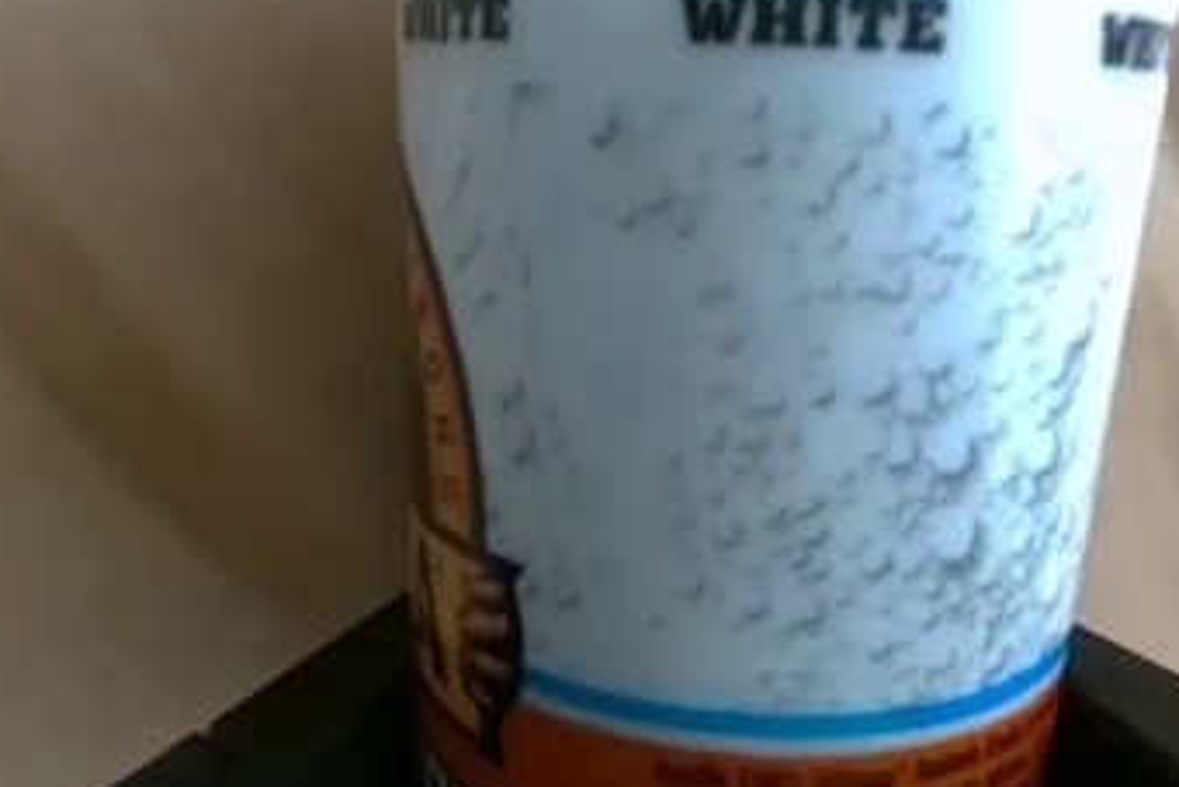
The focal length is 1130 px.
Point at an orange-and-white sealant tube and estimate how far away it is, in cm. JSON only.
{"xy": [788, 22], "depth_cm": 5.3}
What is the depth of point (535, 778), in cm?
6.7
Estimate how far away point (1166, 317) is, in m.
0.105
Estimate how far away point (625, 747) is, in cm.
6.4
